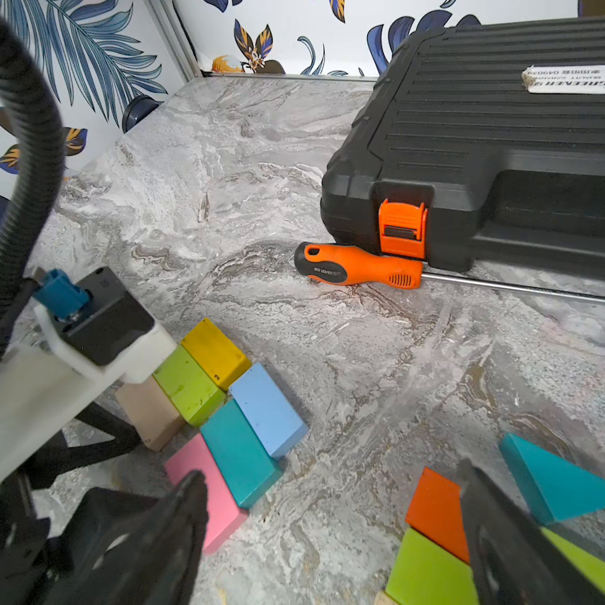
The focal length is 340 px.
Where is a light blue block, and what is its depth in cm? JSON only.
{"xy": [275, 421], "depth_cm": 23.0}
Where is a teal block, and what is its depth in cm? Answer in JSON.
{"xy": [248, 467], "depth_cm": 21.7}
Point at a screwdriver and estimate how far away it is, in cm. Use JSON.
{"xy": [342, 265], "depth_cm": 27.7}
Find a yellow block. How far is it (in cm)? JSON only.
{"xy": [218, 356], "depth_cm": 27.1}
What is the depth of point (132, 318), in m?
0.167
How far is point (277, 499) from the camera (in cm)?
21.6
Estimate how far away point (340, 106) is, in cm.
48.8
